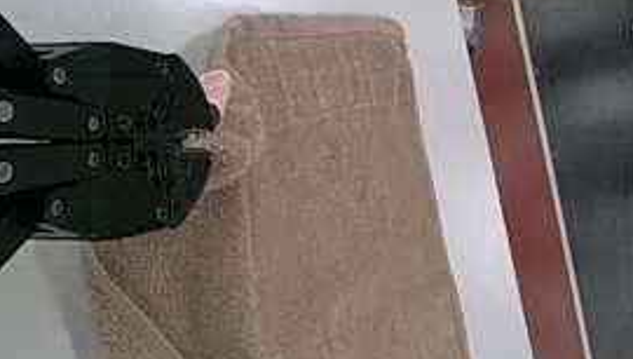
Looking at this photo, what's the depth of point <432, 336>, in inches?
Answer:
16.6
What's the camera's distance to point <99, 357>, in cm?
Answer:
26.5
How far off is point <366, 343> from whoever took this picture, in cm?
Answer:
36.5
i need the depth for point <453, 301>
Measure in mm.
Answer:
448
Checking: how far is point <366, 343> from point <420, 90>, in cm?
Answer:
22.4
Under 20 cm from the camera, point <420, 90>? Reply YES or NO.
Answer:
NO
